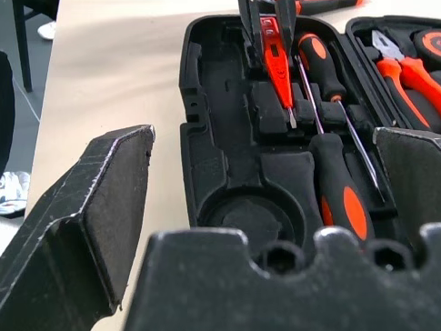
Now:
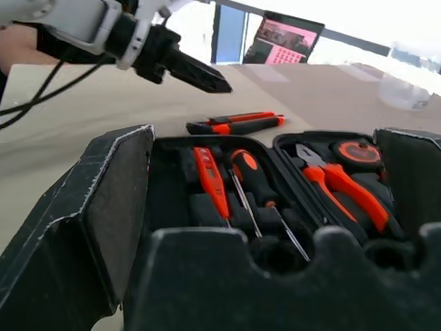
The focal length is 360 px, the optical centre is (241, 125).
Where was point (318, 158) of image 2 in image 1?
[396, 50]
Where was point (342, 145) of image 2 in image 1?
[426, 36]
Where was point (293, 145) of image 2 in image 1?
[369, 31]
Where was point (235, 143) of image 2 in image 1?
[304, 25]
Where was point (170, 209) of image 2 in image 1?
[231, 94]
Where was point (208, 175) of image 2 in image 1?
[272, 60]
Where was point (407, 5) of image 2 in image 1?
out of view
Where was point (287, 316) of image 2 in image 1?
on the gripper
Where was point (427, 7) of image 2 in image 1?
out of view
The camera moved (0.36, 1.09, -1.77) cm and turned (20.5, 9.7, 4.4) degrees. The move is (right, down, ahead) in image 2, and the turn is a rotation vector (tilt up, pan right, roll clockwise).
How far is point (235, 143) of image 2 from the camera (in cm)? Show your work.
In image 1: (304, 25)
Lens distortion: small
Corrected for the turn = (304, 25) rotated by (-20.5, -9.7, -4.4) degrees = (238, 155)
Parallax in y = 155 - 143 = 12 px
Pixels from centre = 155 - 125 = 30 px
Depth = (focal length * move down - pixels from centre * move ahead) / parallax = (360 * 1.09 - 30 * (-1.77)) / 12 = (392.4 - (-53.1)) / 12 = 445.5 / 12 = 37.1 cm
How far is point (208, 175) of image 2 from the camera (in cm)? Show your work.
In image 1: (272, 60)
Lens distortion: small
Corrected for the turn = (272, 60) rotated by (-20.5, -9.7, -4.4) degrees = (210, 191)
Parallax in y = 191 - 175 = 16 px
Pixels from centre = 191 - 125 = 66 px
Depth = (focal length * move down - pixels from centre * move ahead) / parallax = (360 * 1.09 - 66 * (-1.77)) / 16 = (392.4 - (-116.82)) / 16 = 509.22 / 16 = 31.8 cm
